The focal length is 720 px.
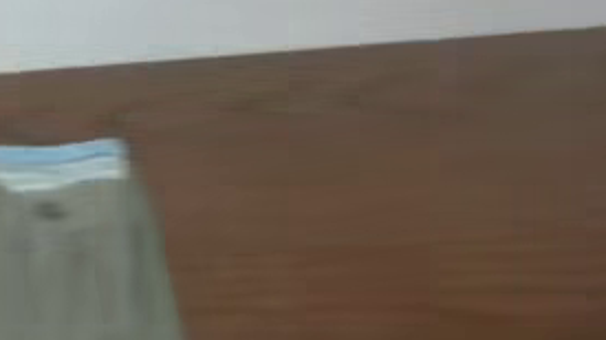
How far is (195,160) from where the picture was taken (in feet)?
1.587

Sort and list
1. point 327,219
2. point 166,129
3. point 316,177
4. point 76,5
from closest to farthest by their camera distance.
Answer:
point 327,219 → point 316,177 → point 166,129 → point 76,5

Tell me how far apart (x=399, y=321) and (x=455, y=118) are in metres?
0.237

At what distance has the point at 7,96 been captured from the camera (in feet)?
1.776

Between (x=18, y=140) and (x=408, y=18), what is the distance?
0.375m

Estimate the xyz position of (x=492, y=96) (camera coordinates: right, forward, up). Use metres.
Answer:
(0.145, 0.608, 0.059)

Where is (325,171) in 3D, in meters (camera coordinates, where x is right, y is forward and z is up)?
(0.012, 0.485, 0.000)

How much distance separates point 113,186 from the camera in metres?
0.385

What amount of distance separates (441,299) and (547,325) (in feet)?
0.162

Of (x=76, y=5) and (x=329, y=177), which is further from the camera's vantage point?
(x=76, y=5)

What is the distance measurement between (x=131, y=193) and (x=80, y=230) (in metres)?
0.048

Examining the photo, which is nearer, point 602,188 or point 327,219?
point 327,219

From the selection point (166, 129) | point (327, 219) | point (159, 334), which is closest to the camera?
point (159, 334)

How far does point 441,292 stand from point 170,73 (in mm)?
308

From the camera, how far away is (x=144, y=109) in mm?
538

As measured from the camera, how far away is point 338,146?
516 mm

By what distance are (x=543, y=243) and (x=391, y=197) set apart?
3.44 inches

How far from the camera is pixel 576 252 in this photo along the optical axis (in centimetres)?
43.6

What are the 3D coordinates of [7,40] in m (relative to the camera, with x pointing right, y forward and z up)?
(-0.246, 0.564, 0.109)

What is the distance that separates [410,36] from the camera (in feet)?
2.277

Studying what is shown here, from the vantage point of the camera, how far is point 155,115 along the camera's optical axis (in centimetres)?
53.2

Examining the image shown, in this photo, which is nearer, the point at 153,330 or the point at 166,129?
the point at 153,330

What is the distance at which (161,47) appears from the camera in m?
0.615
